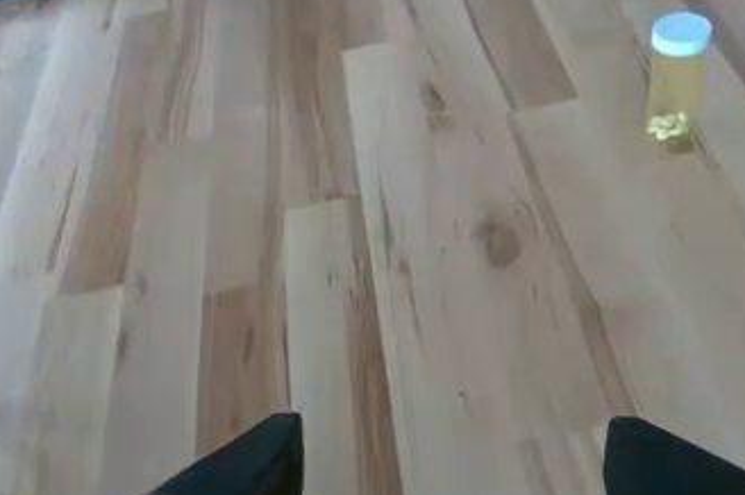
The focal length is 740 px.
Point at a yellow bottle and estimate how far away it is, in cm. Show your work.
Position in the image: (682, 30)
Edges: (674, 142), (683, 11)
Span in pixels = sqrt((683 - 674)^2 + (142 - 11)^2) = 131 px
Actual span: about 6.7 cm
Distance from the camera = focal length * actual span / span in pixels = 740 * 6.7 / 131 = 37.8 cm
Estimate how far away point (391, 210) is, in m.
0.395
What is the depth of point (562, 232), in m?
0.365
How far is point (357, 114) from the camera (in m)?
0.451
